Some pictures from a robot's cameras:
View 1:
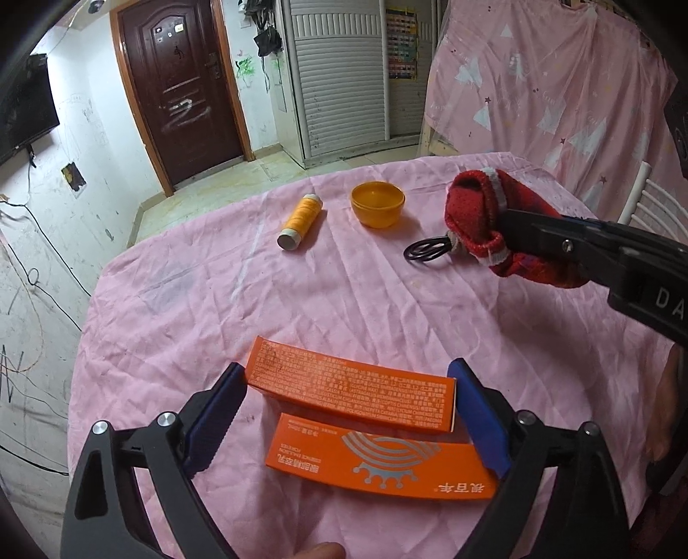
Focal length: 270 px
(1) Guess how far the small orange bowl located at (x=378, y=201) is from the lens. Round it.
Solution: Roughly 0.20 m.
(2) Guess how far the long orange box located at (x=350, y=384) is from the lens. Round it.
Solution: Roughly 0.10 m.
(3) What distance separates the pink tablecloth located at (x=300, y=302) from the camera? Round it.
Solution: Roughly 0.16 m.
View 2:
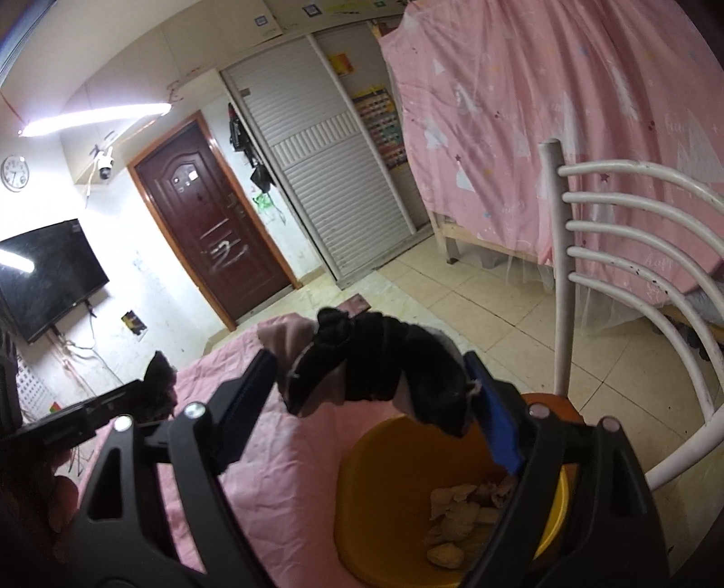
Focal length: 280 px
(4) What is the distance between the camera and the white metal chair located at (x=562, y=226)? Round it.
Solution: Roughly 0.28 m.
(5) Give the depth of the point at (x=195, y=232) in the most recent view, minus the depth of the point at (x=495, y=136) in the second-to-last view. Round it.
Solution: 1.26 m.
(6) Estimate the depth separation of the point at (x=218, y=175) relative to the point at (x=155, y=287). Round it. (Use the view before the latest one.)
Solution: Roughly 1.83 m.
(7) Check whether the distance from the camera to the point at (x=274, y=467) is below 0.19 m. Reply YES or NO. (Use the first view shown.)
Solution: YES.
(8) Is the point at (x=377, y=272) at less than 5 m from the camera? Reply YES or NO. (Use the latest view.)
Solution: YES.
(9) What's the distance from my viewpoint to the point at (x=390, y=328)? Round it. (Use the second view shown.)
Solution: Roughly 0.11 m.
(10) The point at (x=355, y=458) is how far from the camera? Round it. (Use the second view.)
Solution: Roughly 0.27 m.
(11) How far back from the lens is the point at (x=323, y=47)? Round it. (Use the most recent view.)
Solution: Roughly 1.59 m.
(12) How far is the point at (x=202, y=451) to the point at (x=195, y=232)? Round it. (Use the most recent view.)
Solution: Roughly 2.82 m.
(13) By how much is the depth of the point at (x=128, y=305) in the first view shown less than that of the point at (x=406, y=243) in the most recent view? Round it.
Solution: 2.12 m.
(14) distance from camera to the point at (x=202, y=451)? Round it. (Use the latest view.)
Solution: Roughly 0.06 m.
